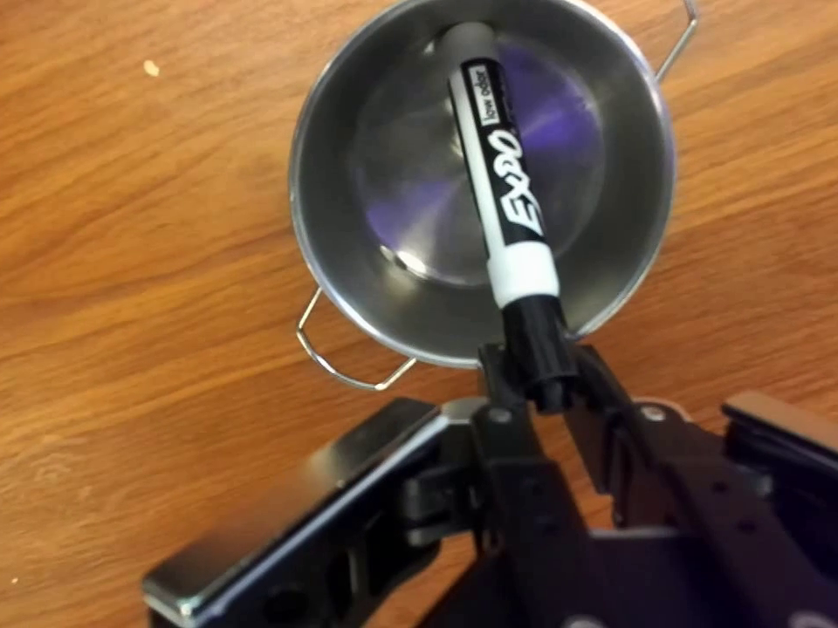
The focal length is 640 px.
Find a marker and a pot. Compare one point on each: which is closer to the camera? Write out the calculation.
Marker: at (505, 175), depth ≈ 16.9 cm
Pot: at (635, 175), depth ≈ 19.3 cm
Comparison: 16.9 < 19.3
Closer: marker
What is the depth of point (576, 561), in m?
0.081
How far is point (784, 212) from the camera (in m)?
0.228
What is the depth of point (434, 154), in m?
0.222
